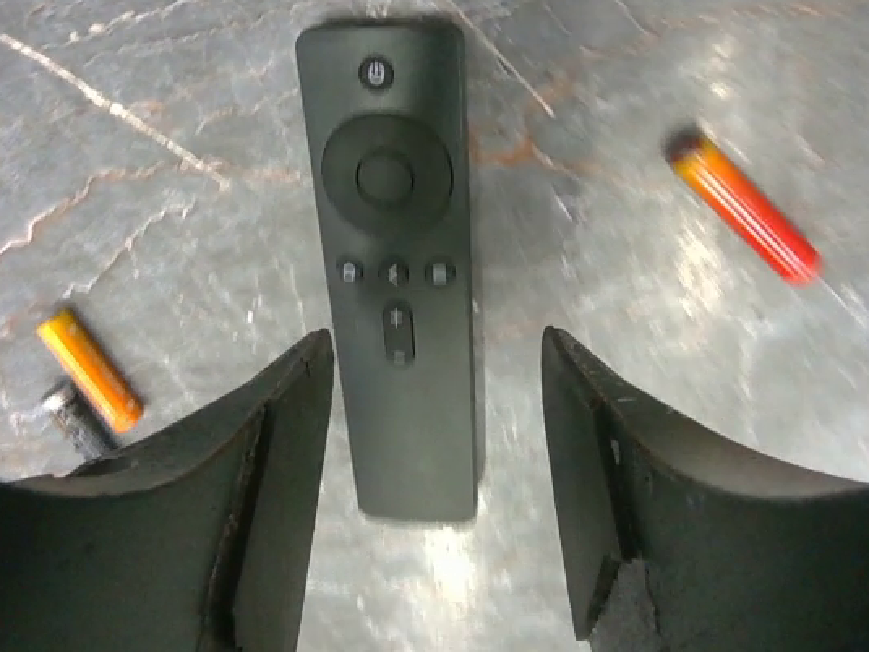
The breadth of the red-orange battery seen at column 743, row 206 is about 1 cm.
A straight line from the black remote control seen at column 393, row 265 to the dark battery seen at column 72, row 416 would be 14 cm long.
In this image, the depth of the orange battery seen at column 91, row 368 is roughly 20 cm.
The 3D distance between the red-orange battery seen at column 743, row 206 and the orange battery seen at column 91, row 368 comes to 20 cm.
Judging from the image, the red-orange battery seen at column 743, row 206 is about 5 cm long.
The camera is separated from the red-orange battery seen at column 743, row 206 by 15 cm.
